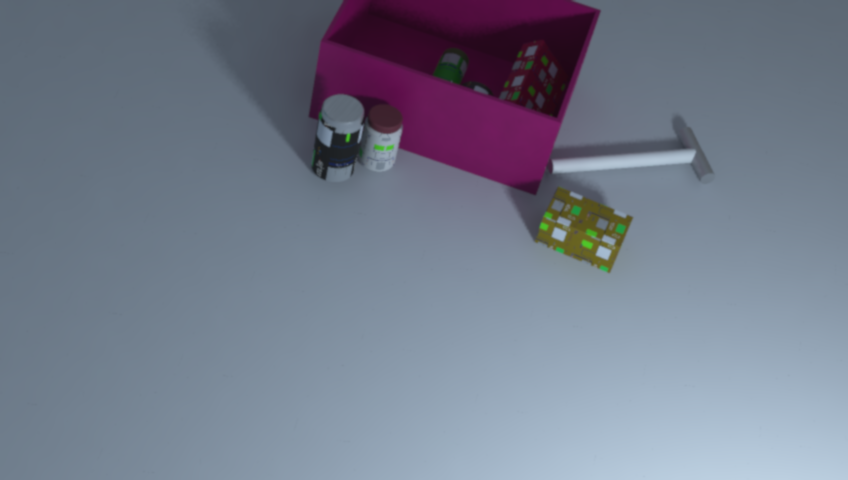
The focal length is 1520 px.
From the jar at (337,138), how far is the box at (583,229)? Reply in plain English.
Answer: ~0.41 metres
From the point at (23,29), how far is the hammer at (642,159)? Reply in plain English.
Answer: ~1.06 metres
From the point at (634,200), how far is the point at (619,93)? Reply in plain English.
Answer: ~0.26 metres
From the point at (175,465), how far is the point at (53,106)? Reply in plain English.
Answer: ~0.70 metres
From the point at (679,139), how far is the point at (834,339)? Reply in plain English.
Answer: ~0.46 metres
